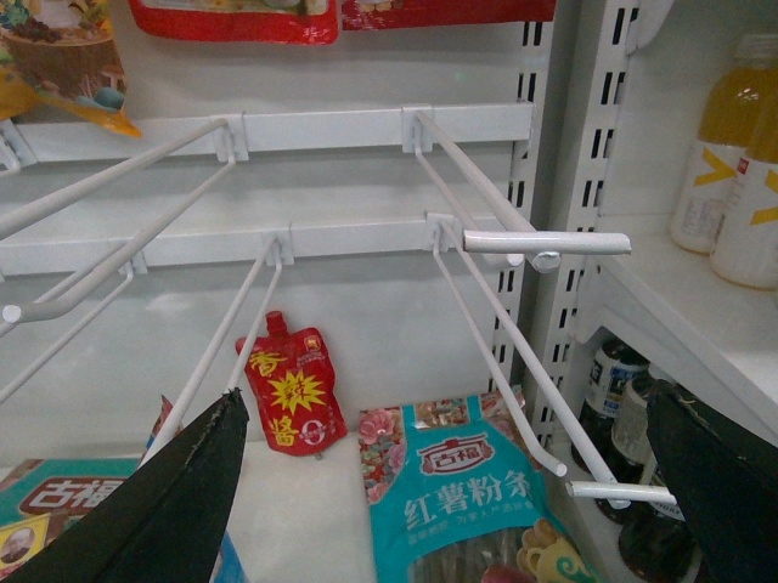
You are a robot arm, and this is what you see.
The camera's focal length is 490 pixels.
1. To put the teal noodle packet at (455, 492) on the opposite side of the red pouch in the camera's view, should it be moved left or right?
a. right b. left
b.
2. Which one, the red pouch or the teal noodle packet at (455, 492), is not the leftmost of the two?
a. the red pouch b. the teal noodle packet
b.
3. If a level laser beam moves downward across the image from its top, which of the teal noodle packet at (455, 492) or the red pouch does it cross first?
a. the red pouch b. the teal noodle packet
a.
